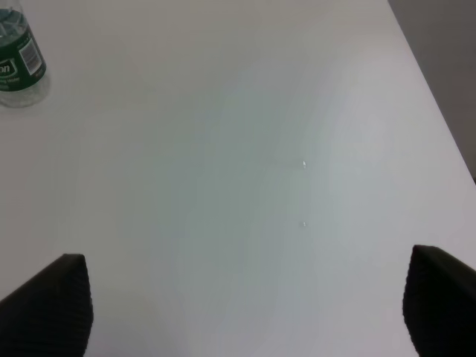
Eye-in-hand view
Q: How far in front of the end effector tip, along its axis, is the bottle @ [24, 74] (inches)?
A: 13.4 inches from the fingertips.
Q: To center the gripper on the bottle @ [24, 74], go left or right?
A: Left.
